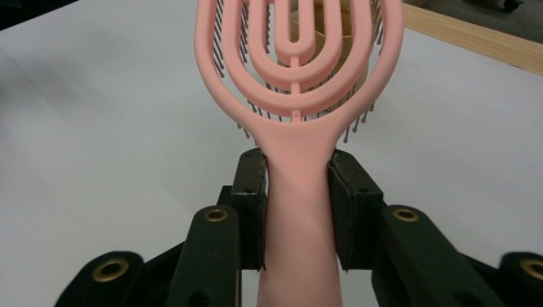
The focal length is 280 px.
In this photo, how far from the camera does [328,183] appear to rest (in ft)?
0.298

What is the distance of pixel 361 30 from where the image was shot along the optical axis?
0.319 ft

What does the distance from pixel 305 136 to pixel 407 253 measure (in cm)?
4.8

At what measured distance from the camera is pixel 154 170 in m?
0.233

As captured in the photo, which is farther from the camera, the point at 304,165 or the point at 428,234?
the point at 304,165

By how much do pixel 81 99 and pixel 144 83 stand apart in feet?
0.218

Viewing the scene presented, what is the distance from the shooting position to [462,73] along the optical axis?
279 millimetres

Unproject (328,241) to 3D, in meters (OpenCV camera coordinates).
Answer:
(0.017, 0.027, 0.084)

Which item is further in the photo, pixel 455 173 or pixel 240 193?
pixel 455 173

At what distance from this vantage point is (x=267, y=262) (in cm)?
8.3

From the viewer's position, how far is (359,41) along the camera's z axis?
0.097 metres

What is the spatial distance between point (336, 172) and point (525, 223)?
7.27 inches

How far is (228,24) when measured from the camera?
0.104 m

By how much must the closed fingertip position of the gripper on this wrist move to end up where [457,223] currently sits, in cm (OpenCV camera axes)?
(11.9, 4.1, 7.6)

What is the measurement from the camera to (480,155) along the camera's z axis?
219 millimetres

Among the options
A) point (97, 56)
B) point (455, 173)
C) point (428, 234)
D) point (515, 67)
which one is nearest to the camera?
point (428, 234)

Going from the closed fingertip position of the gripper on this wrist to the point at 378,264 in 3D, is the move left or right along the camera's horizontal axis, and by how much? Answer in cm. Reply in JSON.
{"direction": "right", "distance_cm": 1.9}

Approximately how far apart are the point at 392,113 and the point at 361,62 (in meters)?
0.177

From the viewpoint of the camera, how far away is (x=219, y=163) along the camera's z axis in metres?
0.233

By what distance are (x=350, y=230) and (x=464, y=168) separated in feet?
0.621

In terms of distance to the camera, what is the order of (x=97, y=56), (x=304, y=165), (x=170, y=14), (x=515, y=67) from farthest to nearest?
(x=170, y=14)
(x=97, y=56)
(x=515, y=67)
(x=304, y=165)

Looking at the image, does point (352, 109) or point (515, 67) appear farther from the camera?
point (515, 67)

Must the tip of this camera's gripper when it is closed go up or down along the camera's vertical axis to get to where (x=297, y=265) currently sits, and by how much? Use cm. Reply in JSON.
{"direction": "down", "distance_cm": 2.6}

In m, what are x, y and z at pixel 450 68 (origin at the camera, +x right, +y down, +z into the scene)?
(0.185, -0.087, 0.285)

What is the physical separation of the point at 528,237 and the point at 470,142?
0.079 meters

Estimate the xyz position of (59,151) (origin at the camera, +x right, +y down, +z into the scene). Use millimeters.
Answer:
(-193, -1, 252)

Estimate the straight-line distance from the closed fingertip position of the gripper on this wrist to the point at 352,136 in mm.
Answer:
143
